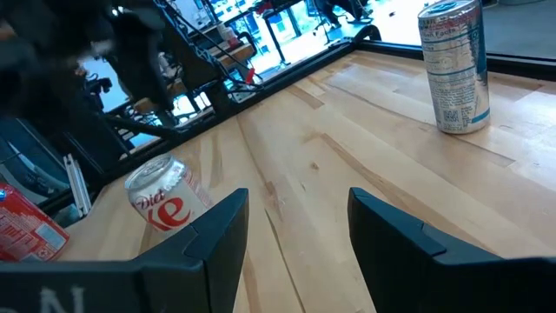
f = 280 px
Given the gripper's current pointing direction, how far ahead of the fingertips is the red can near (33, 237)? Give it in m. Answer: 0.206 metres
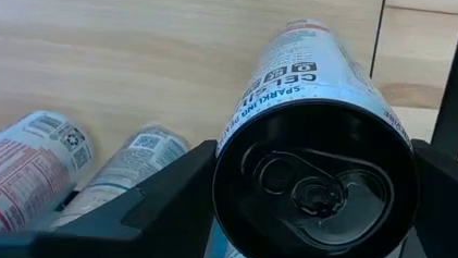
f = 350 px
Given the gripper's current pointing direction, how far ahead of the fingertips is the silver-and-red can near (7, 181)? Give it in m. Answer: 0.081 metres
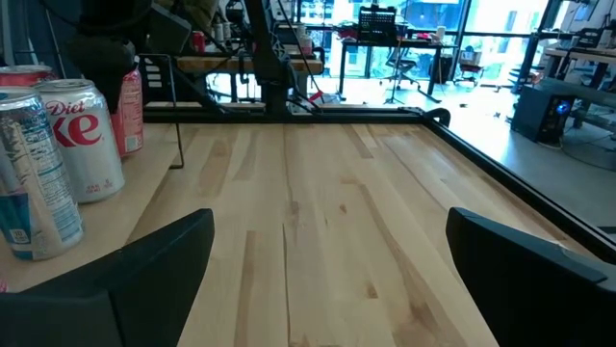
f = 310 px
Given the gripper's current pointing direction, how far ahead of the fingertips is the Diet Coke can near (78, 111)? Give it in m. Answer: 0.197 metres
